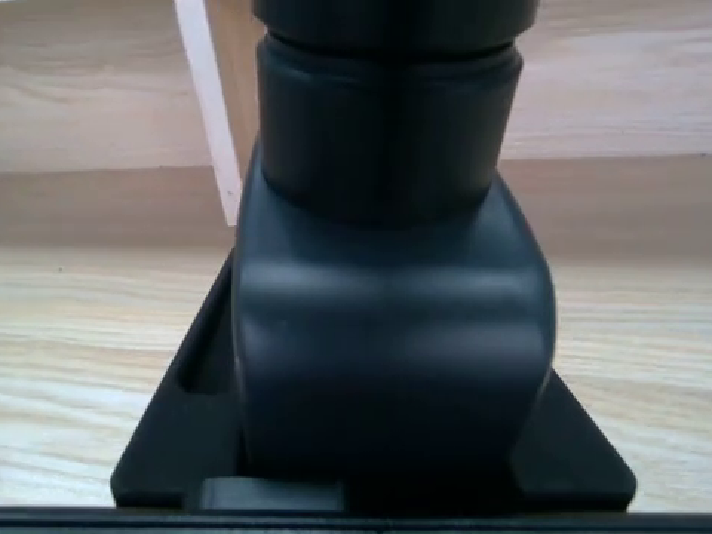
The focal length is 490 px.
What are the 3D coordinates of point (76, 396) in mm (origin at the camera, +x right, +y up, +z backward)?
(-145, -67, -237)

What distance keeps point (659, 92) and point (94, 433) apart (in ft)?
1.223

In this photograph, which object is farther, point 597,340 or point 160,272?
point 160,272

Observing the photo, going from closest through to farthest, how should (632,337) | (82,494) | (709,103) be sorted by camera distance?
(82,494) < (632,337) < (709,103)

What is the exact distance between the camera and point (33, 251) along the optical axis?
0.355m

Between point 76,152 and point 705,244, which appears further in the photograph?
point 76,152

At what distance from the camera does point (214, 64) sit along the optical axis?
0.234m

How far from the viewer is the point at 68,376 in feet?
0.817

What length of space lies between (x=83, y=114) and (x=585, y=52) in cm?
37.4

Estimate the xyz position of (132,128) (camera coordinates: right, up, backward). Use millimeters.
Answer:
(-187, 116, -389)

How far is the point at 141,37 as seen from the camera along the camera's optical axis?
1.110ft

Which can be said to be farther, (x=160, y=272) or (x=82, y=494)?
(x=160, y=272)

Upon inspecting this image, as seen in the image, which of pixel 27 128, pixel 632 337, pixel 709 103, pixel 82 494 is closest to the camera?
pixel 82 494

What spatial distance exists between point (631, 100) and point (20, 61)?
44.5 cm

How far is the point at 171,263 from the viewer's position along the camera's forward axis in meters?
0.326

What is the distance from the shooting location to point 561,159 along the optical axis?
35.8cm

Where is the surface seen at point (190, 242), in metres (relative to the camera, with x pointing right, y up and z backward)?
(-0.121, 0.018, -0.344)

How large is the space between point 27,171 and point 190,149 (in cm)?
17.5

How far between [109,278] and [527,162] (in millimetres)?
307

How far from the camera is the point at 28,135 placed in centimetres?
40.4

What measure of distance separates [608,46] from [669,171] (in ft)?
0.320

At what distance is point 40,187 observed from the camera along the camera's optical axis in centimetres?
43.7

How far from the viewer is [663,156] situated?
0.348 metres
